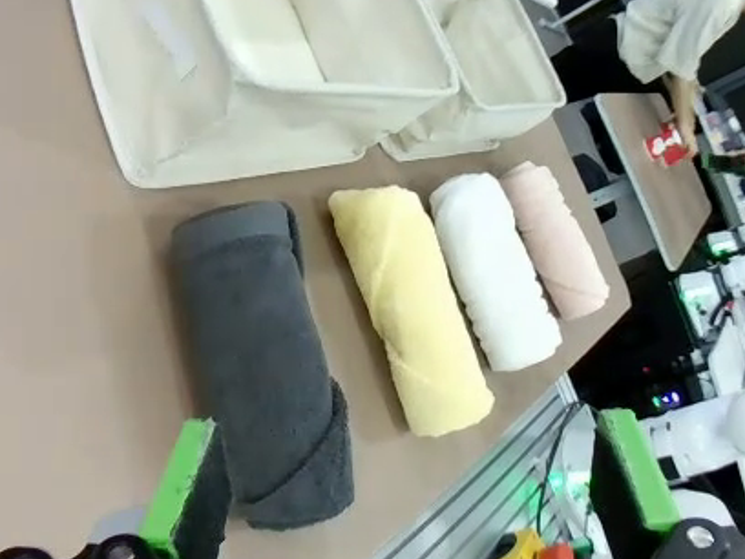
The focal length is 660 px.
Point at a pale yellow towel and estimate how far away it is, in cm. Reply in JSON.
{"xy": [388, 238], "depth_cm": 54.6}
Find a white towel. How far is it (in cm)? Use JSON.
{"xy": [484, 253], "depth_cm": 66.4}
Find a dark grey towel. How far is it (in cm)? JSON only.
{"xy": [265, 384], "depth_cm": 38.4}
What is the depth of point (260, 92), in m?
0.382
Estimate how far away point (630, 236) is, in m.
2.170
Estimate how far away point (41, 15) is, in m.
0.416
